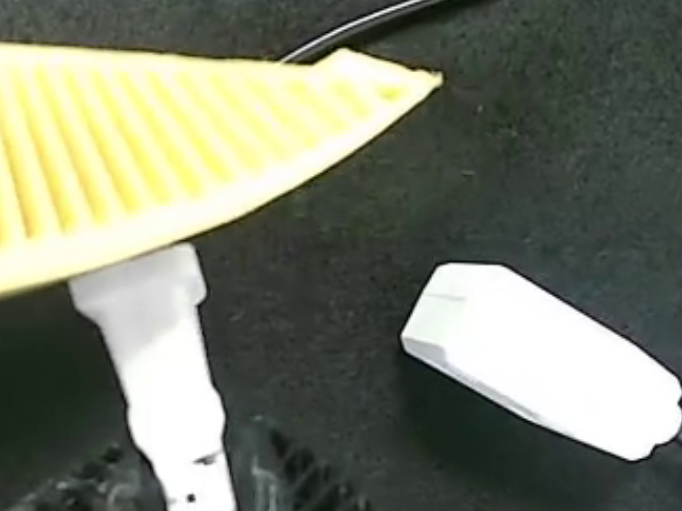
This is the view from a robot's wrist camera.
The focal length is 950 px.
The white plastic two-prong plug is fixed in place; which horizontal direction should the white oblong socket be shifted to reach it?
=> Left
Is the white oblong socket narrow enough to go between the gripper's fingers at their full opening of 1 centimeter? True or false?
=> False
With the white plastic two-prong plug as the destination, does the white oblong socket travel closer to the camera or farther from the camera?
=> Closer
